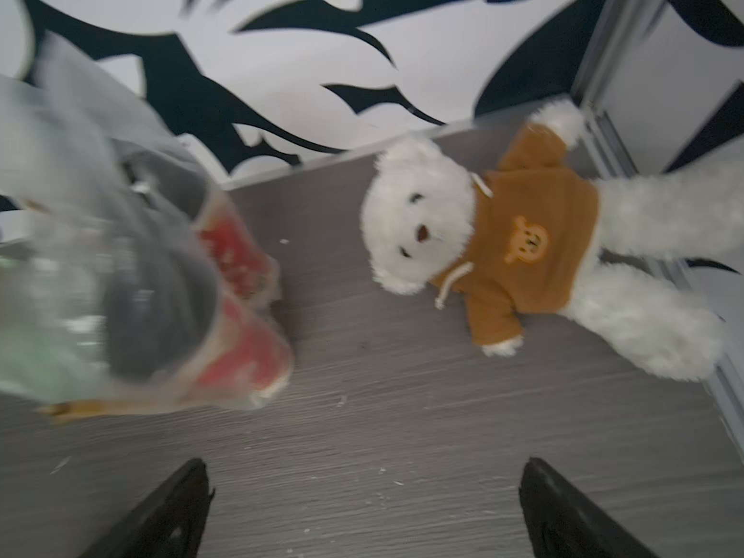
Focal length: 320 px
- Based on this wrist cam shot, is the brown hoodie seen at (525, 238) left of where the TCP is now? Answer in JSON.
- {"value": false}
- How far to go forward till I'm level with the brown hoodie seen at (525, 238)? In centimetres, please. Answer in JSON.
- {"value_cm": 21.6}
